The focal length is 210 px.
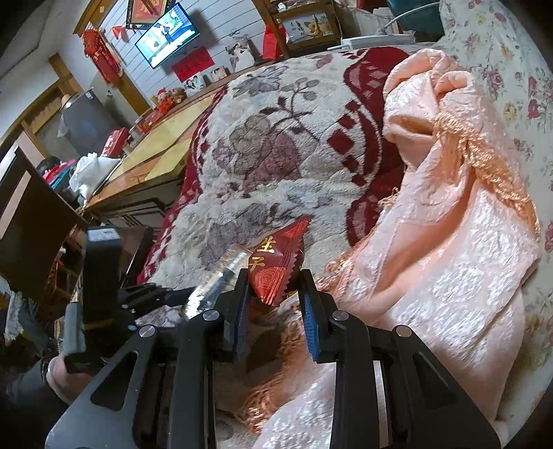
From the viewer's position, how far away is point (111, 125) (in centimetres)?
203.2

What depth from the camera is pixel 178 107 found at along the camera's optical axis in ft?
5.26

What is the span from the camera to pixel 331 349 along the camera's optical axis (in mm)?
62

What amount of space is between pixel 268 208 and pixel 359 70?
28.3 cm

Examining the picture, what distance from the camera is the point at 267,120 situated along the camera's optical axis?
316 millimetres

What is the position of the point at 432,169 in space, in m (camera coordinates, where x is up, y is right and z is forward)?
(0.045, 0.126, 0.131)

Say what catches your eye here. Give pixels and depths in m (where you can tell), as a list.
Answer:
- pink cloth [449, 242]
- wooden table [156, 158]: 0.652 m
- flowered sheet [518, 86]
- small red snack packet [277, 269]: 0.102 m

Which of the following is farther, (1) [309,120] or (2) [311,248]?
(1) [309,120]

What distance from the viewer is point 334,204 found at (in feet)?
0.92

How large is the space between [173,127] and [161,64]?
151.2 centimetres

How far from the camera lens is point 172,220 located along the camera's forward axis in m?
0.39

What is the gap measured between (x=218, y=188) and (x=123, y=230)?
1.014 ft

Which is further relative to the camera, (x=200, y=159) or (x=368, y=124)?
(x=200, y=159)

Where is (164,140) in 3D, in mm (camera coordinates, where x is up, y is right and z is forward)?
(367, -472, 775)

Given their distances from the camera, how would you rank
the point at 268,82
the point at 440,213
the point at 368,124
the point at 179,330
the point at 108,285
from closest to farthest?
1. the point at 179,330
2. the point at 108,285
3. the point at 440,213
4. the point at 368,124
5. the point at 268,82

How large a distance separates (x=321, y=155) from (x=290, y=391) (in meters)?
0.29

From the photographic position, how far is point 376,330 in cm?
6.9

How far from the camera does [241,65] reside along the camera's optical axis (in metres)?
1.44
